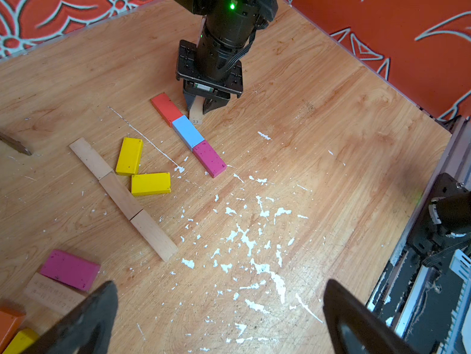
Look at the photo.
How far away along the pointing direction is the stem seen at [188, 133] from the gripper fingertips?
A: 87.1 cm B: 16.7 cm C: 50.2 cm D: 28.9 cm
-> D
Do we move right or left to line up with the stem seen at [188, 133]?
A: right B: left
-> B
